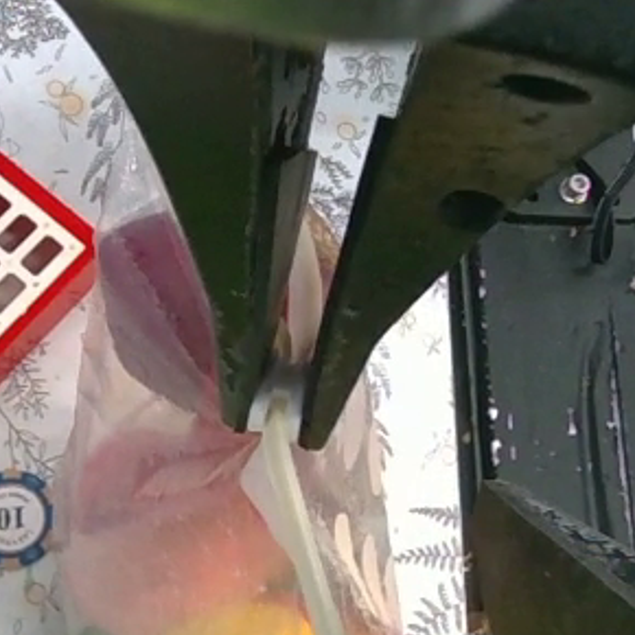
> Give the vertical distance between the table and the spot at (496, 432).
approx. 0.000 metres
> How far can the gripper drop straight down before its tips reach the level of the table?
approx. 0.245 metres
